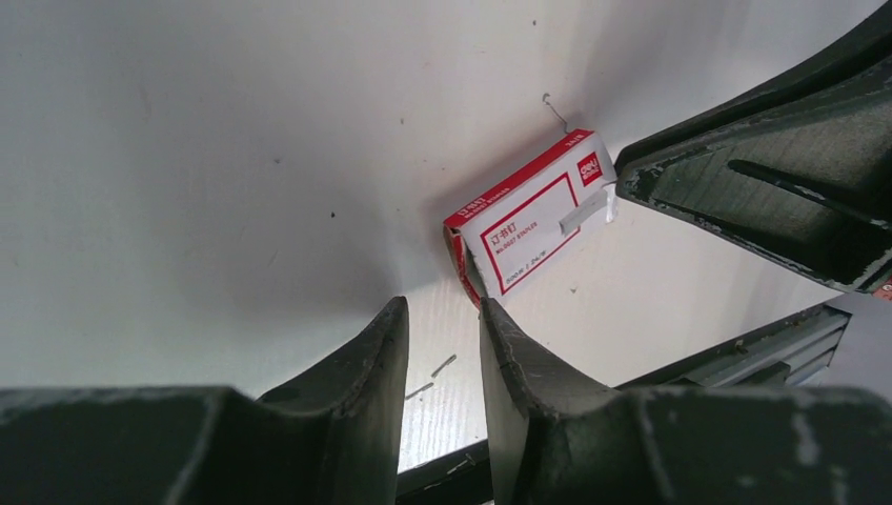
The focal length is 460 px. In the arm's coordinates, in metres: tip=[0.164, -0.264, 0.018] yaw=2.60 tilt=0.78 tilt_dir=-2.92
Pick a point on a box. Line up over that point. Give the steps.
Box: pixel (522, 225)
Going straight down, the gripper lands at: (423, 295)
Error right in the image ≈ 0.030 m
Error up in the image ≈ 0.024 m
Image right, in the arm's axes = (cos(yaw), sin(yaw)) = (cos(2.60), sin(2.60)) = (-0.857, 0.516)
Image up, in the arm's axes = (-sin(yaw), cos(yaw)) = (-0.516, -0.857)
Move = error right × image right + error up × image up = 0.030 × (-0.857, 0.516) + 0.024 × (-0.516, -0.857) = (-0.038, -0.005) m
Goal = tip + move = (0.164, -0.264) + (-0.038, -0.005) = (0.126, -0.269) m
Distance to move = √((-0.038)² + (-0.005)²) = 0.038 m
Lined up before the move (within 0.02 m)? 0.038 ≥ 0.02, so no
